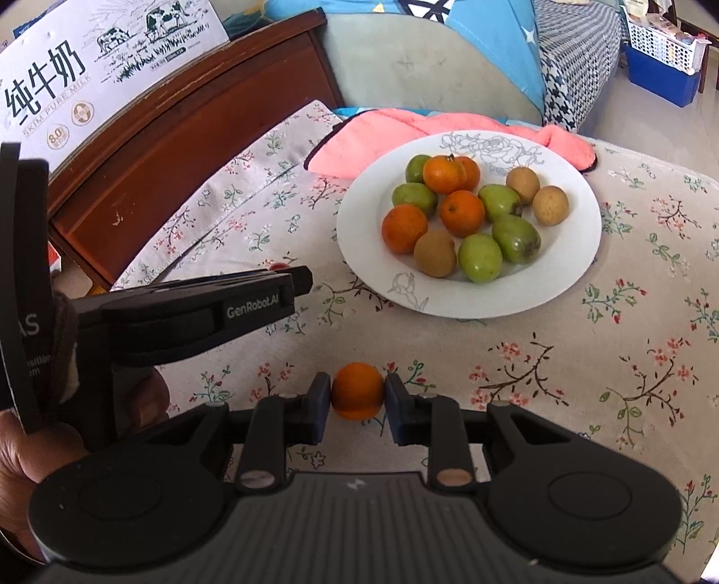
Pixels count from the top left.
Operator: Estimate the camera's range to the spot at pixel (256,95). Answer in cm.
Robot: ~37.5 cm
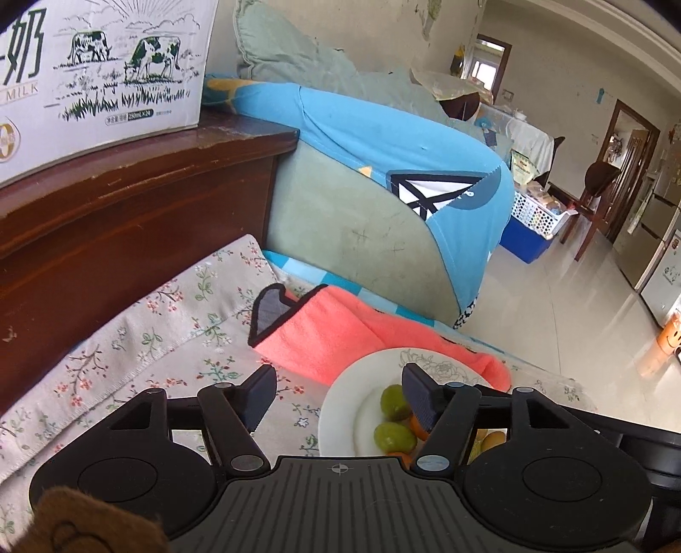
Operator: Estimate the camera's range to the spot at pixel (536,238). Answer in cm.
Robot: ~147.7 cm
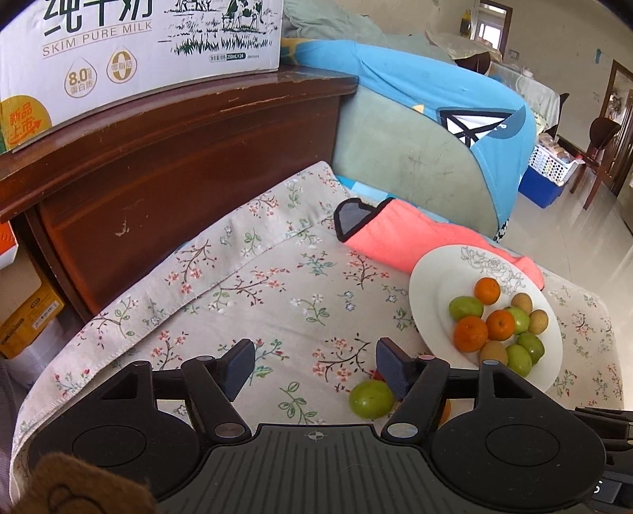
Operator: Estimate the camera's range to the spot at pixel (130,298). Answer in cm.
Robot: ~22.4 cm
